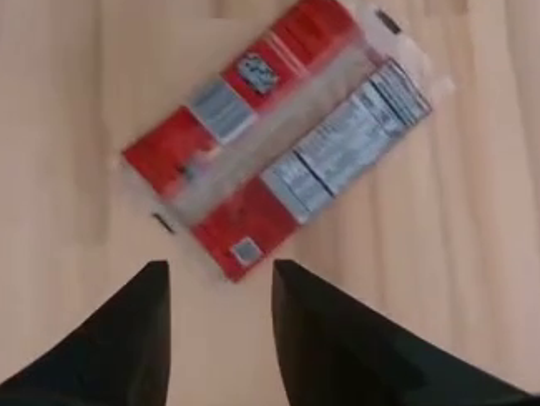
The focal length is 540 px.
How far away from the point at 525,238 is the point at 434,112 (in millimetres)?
92

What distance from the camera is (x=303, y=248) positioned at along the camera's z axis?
333mm

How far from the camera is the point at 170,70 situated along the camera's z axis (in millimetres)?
335

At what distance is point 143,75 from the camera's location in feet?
1.089

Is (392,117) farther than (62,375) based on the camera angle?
Yes

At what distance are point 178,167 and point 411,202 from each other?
0.142 m

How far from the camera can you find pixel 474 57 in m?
0.362

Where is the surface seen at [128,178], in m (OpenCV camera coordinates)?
(-0.087, -0.015, 0.323)

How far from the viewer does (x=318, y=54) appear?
1.106 ft

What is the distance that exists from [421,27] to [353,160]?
3.88 inches

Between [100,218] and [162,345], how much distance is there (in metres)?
0.252

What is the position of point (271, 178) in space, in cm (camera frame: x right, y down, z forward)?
(0.0, -1.5, 32.8)

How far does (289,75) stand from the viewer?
33.4 cm

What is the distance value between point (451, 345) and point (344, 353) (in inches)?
11.33

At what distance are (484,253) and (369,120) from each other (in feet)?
0.341

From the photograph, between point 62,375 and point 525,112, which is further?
point 525,112

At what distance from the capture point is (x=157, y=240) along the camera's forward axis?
1.054ft

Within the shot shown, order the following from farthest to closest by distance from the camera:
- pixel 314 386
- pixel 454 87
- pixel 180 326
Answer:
pixel 454 87 → pixel 180 326 → pixel 314 386

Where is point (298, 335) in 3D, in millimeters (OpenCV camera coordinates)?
(4, 22, 91)

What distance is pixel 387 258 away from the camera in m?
0.339

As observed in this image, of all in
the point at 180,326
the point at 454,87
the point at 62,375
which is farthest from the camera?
the point at 454,87

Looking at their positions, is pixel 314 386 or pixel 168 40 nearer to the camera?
pixel 314 386

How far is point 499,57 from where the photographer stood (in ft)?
1.193
